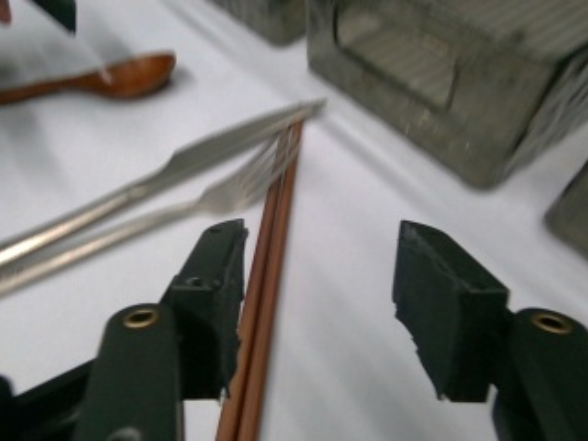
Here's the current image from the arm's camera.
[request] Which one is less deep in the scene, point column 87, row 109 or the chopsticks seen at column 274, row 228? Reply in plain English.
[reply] It looks like the chopsticks seen at column 274, row 228 is nearer.
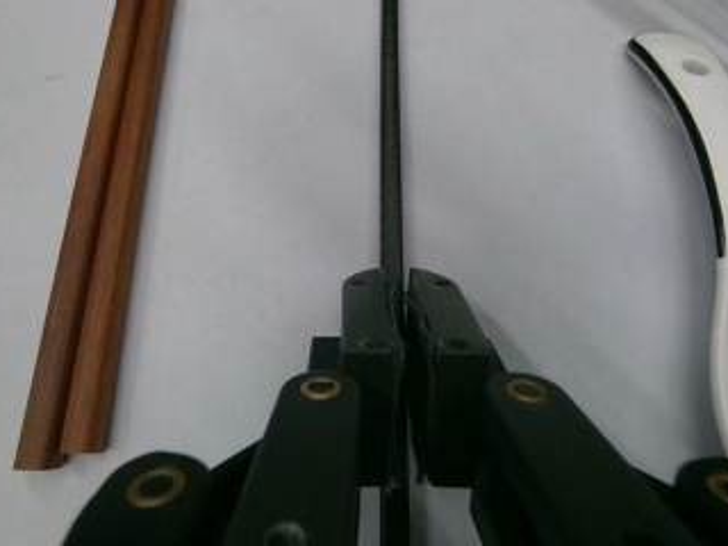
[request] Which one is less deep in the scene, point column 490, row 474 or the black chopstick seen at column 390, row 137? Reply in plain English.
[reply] It looks like point column 490, row 474 is nearer.
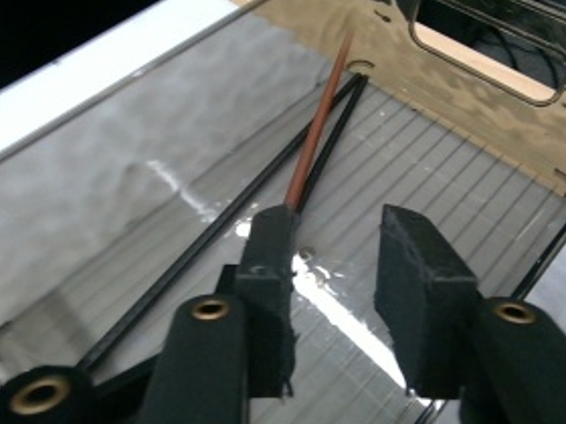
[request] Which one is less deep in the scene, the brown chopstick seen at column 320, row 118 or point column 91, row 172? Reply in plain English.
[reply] It looks like point column 91, row 172 is nearer.
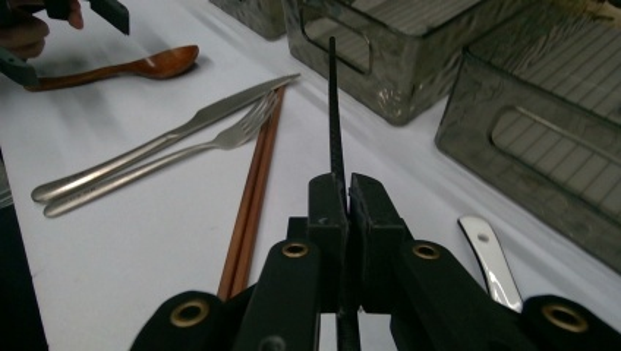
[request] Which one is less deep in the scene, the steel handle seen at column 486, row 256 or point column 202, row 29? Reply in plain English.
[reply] It looks like the steel handle seen at column 486, row 256 is nearer.
